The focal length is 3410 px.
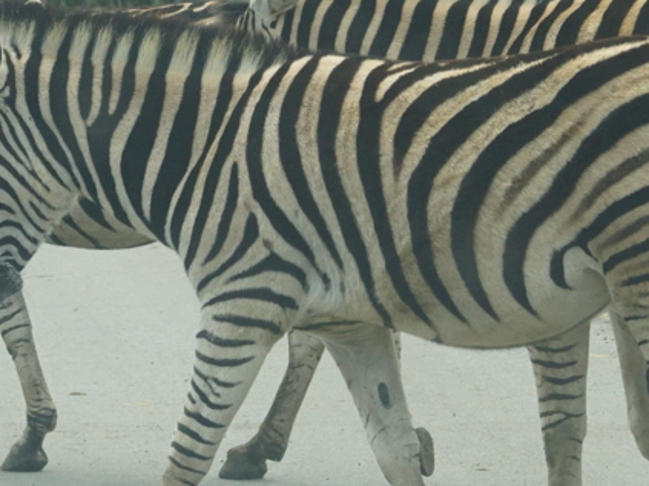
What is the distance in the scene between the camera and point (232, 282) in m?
10.1

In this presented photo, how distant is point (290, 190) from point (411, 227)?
1.55 ft

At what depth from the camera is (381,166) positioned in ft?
33.0

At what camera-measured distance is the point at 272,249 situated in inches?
396

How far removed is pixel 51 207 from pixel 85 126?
61cm

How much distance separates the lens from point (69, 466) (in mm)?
14801

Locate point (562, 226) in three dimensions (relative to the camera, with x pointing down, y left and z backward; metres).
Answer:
(-0.05, -0.66, -9.51)

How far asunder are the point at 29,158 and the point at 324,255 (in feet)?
5.84

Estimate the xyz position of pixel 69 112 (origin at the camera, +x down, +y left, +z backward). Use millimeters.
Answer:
(-430, 839, -11298)

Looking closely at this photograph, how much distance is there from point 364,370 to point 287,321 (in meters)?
0.57

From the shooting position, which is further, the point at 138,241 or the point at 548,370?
the point at 138,241

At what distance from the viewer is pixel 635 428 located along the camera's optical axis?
11867mm

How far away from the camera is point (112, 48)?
37.1 ft

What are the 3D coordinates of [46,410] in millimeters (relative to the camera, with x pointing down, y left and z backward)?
(719, 1192, -14741)

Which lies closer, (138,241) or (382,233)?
(382,233)

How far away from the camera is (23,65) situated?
451 inches

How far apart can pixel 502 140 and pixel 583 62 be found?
1.06 ft

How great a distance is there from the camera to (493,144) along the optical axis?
32.0ft

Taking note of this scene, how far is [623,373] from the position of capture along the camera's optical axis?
11.7m

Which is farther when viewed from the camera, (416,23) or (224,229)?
(416,23)

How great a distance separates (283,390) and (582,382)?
372 cm
